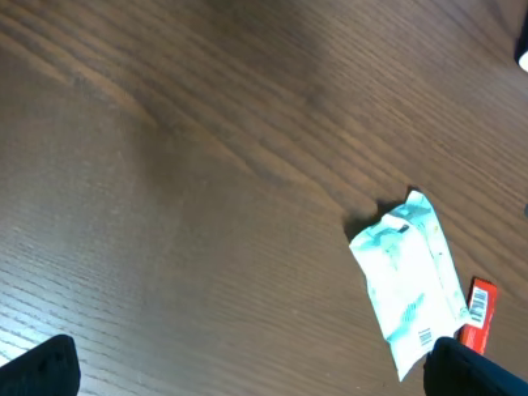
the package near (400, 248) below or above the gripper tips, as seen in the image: Above
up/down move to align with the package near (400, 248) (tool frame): Down by 9.4 cm
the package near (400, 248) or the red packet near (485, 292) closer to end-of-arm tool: The package
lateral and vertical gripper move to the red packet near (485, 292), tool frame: Right by 21.2 cm / down by 16.0 cm
